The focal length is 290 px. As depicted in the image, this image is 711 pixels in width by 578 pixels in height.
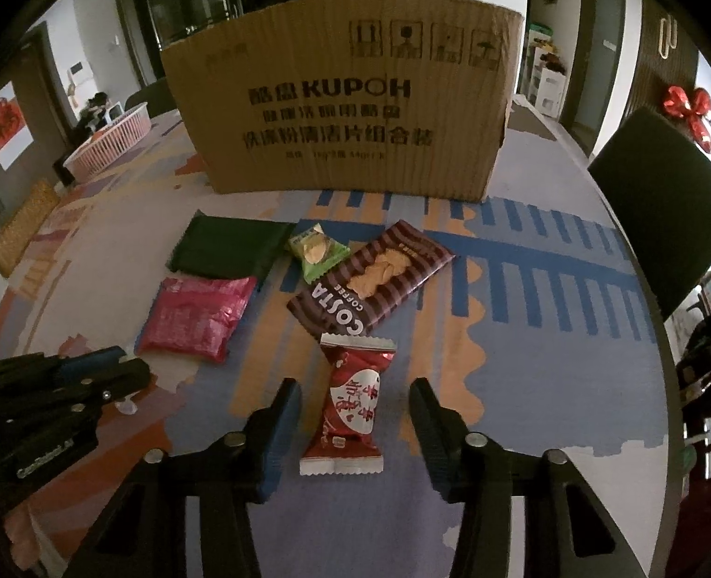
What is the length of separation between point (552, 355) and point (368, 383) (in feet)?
0.346

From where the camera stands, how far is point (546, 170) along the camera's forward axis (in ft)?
0.773

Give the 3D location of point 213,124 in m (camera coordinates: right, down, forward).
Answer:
(-0.104, -0.124, 0.168)

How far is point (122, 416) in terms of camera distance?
121 millimetres

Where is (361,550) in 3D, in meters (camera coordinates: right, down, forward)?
(0.003, 0.111, 0.084)

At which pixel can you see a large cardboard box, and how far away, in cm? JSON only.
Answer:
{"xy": [346, 104], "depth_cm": 15.0}

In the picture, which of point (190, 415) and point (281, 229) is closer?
point (190, 415)

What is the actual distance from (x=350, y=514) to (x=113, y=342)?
7.71 inches

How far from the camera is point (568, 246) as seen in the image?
17.3cm

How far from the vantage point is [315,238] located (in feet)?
0.545

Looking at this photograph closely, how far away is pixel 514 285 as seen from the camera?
0.513 feet

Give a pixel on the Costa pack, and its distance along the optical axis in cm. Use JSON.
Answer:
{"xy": [374, 280], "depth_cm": 15.4}

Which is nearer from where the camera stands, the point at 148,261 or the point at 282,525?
the point at 282,525

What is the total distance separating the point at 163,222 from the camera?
0.737 feet

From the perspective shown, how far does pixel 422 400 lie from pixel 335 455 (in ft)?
0.135

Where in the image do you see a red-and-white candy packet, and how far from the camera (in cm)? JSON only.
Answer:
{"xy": [350, 406], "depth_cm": 10.6}

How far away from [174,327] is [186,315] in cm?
1.1

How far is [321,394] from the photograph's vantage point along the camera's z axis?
0.129m

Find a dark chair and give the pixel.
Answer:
(662, 196)

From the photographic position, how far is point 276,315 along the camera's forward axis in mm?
156

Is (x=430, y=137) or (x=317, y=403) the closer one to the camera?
(x=317, y=403)
